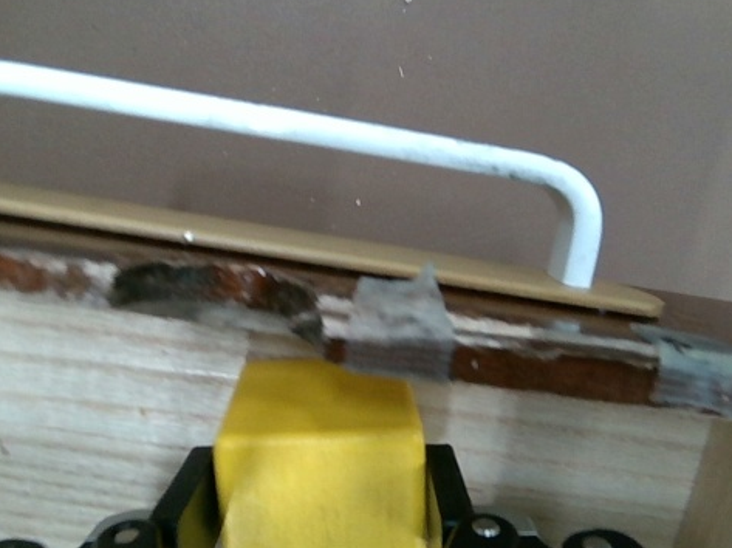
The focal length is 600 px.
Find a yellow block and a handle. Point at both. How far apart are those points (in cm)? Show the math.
Yellow block: at (318, 477), depth ≈ 13.8 cm
Handle: at (249, 121), depth ≈ 13.8 cm
Gap in the image plane ≈ 8.3 cm
Depth gap = 13.8 - 13.8 = 0.0 cm
Distance = sqrt(gap in the image plane^2 + depth gap^2) = sqrt(8.3^2 + 0.0^2) = 8.3 cm
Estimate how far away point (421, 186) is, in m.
0.292
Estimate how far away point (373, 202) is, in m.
0.293
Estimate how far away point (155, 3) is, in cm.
26.9
